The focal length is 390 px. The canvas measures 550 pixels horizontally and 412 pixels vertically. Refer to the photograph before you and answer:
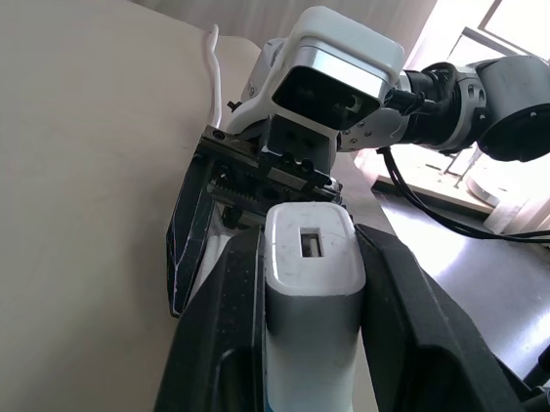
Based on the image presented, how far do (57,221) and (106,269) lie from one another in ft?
0.129

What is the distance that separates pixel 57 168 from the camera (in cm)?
21.7

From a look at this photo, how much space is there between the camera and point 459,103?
267mm

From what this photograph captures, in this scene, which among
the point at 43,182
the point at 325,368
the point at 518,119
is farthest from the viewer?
the point at 518,119

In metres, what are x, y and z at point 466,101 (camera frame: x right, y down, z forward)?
(0.132, -0.072, 0.266)

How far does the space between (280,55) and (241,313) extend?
12.7 centimetres

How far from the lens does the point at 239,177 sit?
19.2 cm

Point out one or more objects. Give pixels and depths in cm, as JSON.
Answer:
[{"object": "small white cube-like plastic charger", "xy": [313, 316], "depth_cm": 8.2}]

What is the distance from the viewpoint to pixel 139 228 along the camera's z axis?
202 mm

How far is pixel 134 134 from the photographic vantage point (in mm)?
278

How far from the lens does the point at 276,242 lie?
91 mm

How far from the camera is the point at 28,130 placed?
9.28 inches

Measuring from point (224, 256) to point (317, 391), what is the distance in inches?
1.78

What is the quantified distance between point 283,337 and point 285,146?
0.346ft

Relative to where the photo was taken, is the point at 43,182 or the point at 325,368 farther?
the point at 43,182

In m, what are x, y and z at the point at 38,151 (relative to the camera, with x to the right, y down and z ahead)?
(-0.139, -0.032, 0.223)

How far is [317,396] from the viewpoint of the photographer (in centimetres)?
9.9

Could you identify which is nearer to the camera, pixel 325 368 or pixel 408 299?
pixel 408 299
